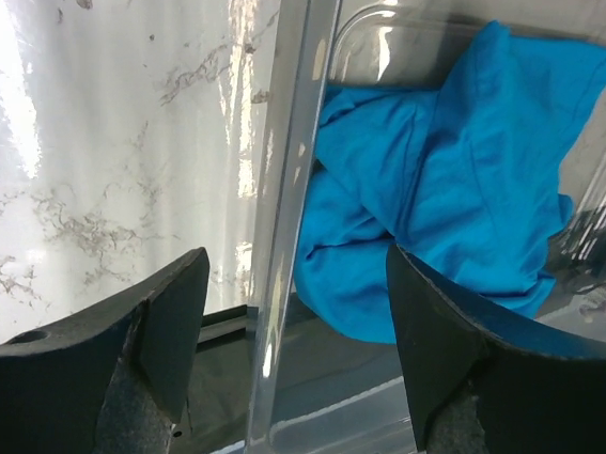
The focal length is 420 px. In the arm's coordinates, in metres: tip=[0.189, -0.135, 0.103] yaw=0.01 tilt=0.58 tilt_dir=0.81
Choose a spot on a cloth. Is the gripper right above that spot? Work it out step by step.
Cloth: at (447, 172)
Where the gripper would land: (224, 167)
Gap right in the image ≈ 0.114 m
Gap up in the image ≈ -0.005 m
Image right, in the arm's axes = (cos(yaw), sin(yaw)) = (cos(0.01), sin(0.01)) = (1.000, 0.010)
Image up, in the arm's axes = (-sin(yaw), cos(yaw)) = (-0.010, 1.000)
Move = gap right × image right + gap up × image up = 0.114 × (1.000, 0.010) + (-0.005) × (-0.010, 1.000) = (0.114, -0.004) m
New position = tip + move = (0.189, -0.135) + (0.114, -0.004) = (0.303, -0.139) m
Distance to move = √(0.114² + (-0.004)²) = 0.114 m
Lined up (within 0.02 m)? 0.114 ≥ 0.02, so no
